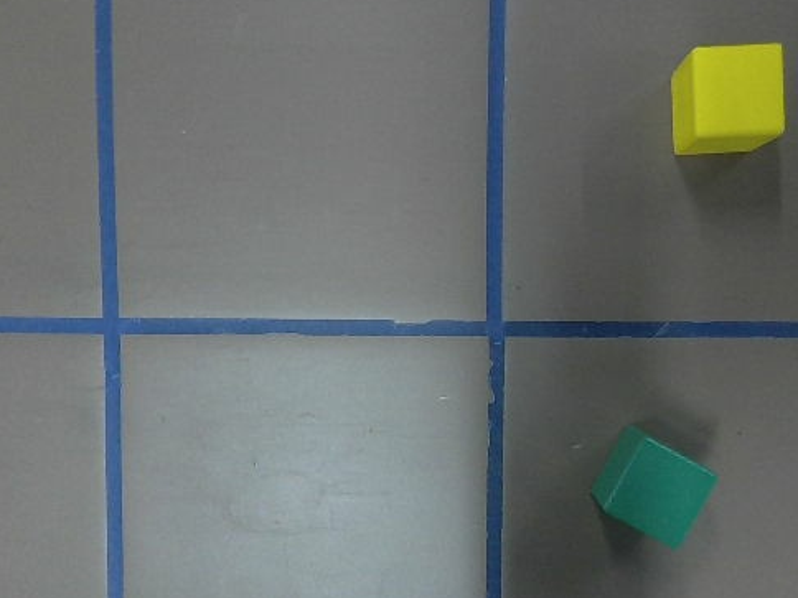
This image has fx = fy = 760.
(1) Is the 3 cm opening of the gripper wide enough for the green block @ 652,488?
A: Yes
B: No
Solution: B
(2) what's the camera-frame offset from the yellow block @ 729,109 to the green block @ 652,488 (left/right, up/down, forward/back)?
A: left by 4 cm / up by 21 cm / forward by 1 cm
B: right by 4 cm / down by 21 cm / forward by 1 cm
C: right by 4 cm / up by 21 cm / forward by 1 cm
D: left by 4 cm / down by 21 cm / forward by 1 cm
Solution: D
